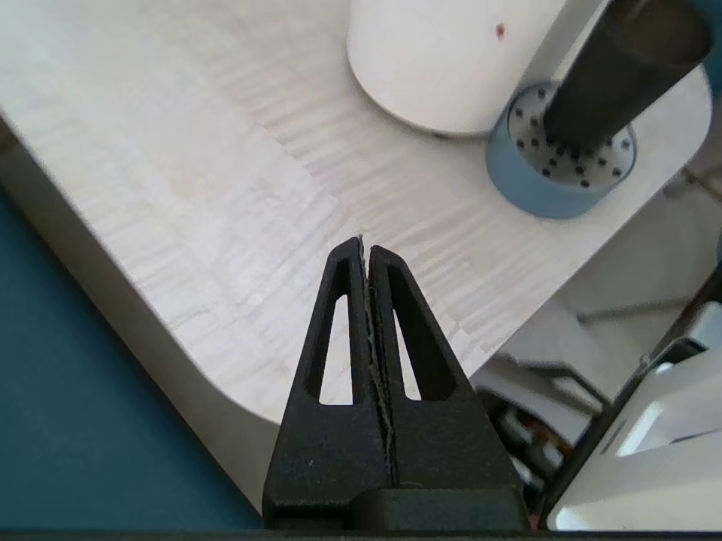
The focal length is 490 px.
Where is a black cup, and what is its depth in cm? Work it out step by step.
Pixel: (648, 43)
Opposite edges: (591, 35), (649, 104)
Size in pixels = √((649 − 591)² + (104 − 35)²) = 90 px
Real size ≈ 6.6 cm
Distance from the camera = focal length × real size / size in pixels = 490 × 6.6 / 90 = 35.9 cm
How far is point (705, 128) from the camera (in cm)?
51.4
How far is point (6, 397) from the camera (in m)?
0.649
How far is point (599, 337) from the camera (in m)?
1.212
